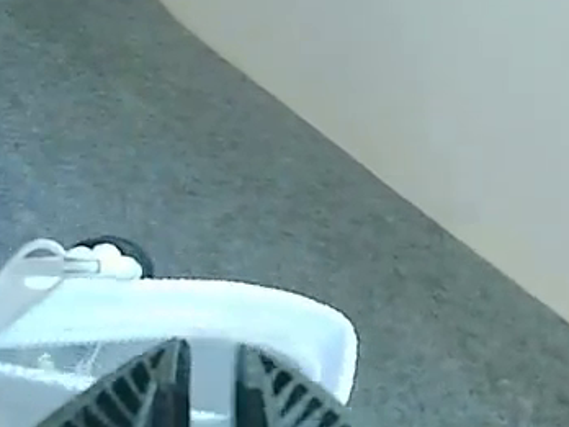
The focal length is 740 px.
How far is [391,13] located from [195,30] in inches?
9.99

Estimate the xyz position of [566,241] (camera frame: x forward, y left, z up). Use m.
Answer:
(0.587, -0.218, -0.022)

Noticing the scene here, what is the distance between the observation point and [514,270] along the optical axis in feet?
2.00

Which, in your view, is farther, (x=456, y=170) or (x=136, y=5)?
(x=136, y=5)

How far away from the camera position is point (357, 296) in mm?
535

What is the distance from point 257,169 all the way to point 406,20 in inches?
6.88

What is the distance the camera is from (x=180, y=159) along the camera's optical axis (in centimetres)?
59.2

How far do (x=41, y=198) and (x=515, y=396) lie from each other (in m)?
0.35

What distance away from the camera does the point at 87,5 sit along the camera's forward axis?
730 mm

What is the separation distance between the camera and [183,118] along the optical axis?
0.64 m

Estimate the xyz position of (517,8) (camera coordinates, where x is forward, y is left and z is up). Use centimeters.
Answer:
(56.1, -17.2, 15.1)

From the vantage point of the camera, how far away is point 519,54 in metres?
0.57

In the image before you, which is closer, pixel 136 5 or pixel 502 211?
pixel 502 211

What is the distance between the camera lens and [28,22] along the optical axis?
26.57 inches

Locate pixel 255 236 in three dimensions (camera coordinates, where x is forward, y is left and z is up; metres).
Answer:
(0.550, 0.021, -0.017)

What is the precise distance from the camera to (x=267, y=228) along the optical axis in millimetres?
561

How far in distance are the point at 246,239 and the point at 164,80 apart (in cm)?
20.7

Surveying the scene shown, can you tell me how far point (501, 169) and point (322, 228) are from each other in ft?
0.50

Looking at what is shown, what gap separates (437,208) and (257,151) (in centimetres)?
16.2

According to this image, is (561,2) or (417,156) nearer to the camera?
(561,2)

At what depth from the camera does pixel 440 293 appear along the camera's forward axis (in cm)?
56.8
